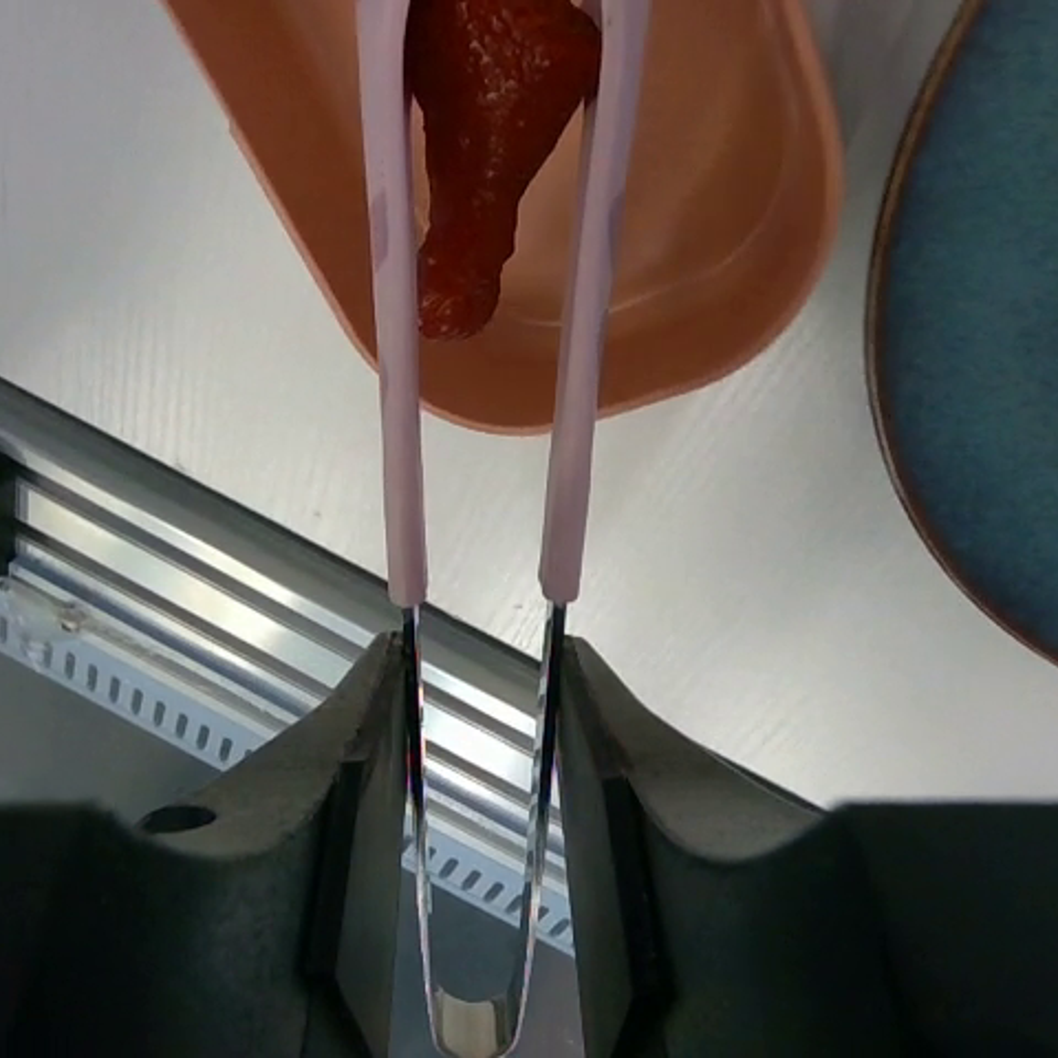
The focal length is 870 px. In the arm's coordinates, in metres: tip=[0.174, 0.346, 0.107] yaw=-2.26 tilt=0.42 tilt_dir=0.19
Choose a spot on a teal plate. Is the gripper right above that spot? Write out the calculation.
Teal plate: at (1030, 265)
Where the gripper would land: (609, 409)
Offset right in the image ≈ 0.082 m
Offset up in the image ≈ 0.050 m
Image right, in the arm's axes = (cos(yaw), sin(yaw)) = (cos(-2.26), sin(-2.26)) = (-0.636, -0.772)
Image up, in the arm's axes = (-sin(yaw), cos(yaw)) = (0.772, -0.636)
Move = offset right * image right + offset up * image up = 0.082 * (-0.636, -0.772) + 0.050 * (0.772, -0.636) = (-0.014, -0.095) m
New position = tip + move = (0.174, 0.346) + (-0.014, -0.095) = (0.160, 0.251) m
Distance to move = sqrt((-0.014)^2 + (-0.095)^2) = 0.096 m
Lined up (within 0.02 m)? 0.096 >= 0.02, so no
